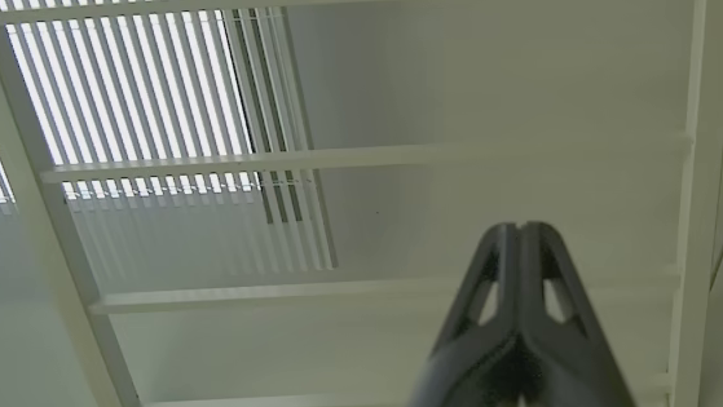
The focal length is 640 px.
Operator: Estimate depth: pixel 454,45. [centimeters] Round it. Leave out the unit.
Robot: 100
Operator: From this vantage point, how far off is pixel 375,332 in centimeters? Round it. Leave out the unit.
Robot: 107
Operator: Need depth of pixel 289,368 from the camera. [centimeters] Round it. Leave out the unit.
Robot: 108
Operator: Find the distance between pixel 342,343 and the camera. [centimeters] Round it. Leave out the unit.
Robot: 108
